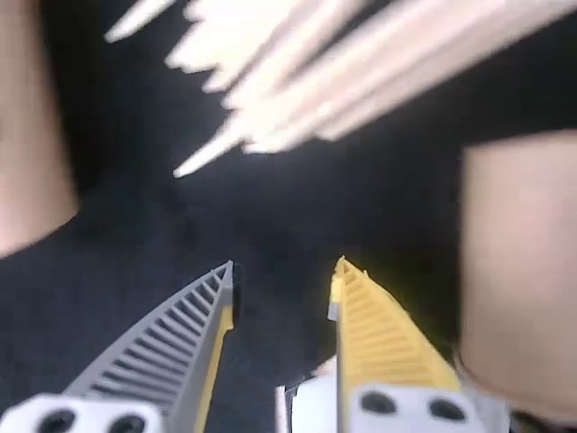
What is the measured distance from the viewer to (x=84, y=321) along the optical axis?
0.209m

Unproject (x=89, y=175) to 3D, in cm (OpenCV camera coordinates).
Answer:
(-8.7, -1.6, 19.0)

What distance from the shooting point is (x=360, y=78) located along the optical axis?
168 mm

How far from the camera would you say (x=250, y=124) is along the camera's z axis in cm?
17.7

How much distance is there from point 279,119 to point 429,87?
0.205 ft

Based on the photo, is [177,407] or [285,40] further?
[285,40]

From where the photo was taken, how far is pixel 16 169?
5.57 inches

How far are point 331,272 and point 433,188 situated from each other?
0.191 ft

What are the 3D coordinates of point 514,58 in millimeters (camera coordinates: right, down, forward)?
(93, -60, 162)

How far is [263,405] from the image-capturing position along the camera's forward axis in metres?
0.210

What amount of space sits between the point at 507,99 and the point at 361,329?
12.3cm

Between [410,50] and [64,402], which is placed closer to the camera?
[64,402]

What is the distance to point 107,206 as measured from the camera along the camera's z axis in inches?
7.57

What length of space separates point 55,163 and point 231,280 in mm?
87

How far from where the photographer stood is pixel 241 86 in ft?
0.568

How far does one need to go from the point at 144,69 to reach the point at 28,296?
12.9cm

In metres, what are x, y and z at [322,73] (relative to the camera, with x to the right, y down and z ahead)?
(0.018, -0.057, 0.169)

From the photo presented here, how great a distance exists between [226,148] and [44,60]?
0.075m

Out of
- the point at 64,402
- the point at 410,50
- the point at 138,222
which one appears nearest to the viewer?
the point at 64,402

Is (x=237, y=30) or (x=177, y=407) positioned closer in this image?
(x=177, y=407)

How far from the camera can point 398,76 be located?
16.7 cm

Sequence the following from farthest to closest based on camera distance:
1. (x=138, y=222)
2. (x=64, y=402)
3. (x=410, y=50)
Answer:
(x=138, y=222)
(x=410, y=50)
(x=64, y=402)

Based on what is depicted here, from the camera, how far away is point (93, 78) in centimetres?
17.9
